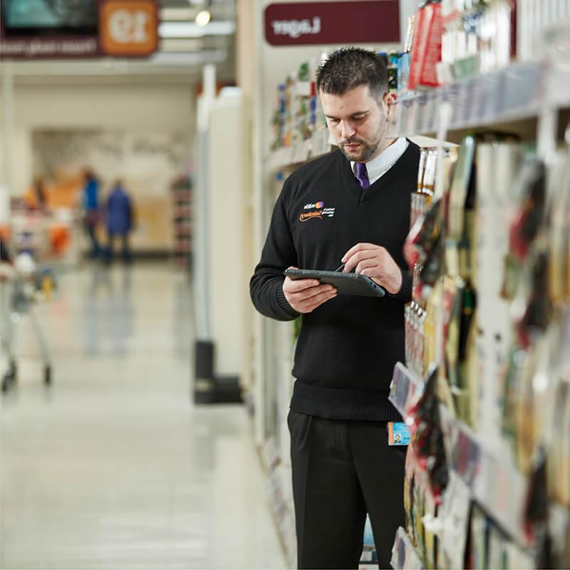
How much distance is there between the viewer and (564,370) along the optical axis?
2.35 meters

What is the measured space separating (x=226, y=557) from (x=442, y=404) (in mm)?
4712

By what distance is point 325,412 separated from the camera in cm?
476

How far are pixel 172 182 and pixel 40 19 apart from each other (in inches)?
1119

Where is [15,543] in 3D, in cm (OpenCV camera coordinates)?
(-116, 111, 822)

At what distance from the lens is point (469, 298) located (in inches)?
122

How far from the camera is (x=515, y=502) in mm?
2537

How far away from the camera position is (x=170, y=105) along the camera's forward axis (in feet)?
153

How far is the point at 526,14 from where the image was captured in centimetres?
274

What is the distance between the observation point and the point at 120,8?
20380mm

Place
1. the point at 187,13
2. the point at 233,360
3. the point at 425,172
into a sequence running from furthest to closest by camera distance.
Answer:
1. the point at 187,13
2. the point at 233,360
3. the point at 425,172

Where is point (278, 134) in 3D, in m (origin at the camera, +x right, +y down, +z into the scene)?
(-0.03, -0.68, 8.61)

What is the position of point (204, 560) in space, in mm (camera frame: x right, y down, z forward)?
(-332, 1130, 7848)

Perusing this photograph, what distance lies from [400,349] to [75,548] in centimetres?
369

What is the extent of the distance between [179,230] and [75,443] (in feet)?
102

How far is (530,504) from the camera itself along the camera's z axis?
2483mm

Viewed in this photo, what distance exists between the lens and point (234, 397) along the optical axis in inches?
542

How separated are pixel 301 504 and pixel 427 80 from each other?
5.59ft

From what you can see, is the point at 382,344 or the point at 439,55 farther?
the point at 382,344

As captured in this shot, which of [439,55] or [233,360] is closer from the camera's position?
[439,55]

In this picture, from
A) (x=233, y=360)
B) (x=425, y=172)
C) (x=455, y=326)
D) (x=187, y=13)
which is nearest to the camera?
(x=455, y=326)

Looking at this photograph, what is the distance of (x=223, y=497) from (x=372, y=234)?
5022 millimetres
